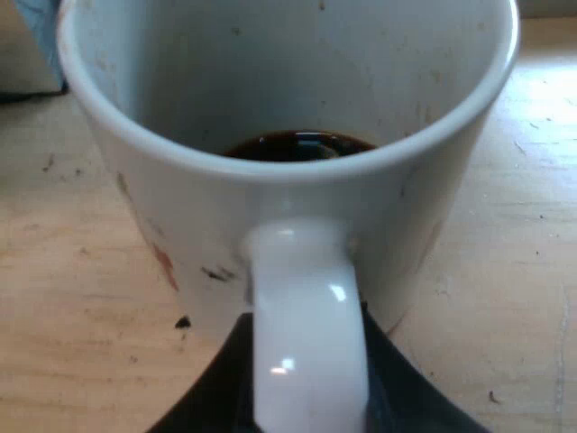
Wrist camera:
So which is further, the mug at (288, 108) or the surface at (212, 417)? The mug at (288, 108).
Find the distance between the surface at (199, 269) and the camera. About 4.6 inches.
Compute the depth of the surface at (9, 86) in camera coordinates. About 8.8 inches.
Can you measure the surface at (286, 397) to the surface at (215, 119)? About 4.6 inches.
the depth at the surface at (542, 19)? About 9.5 inches.
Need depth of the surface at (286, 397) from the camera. About 3.1 inches.
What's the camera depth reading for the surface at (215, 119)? About 7.0 inches.
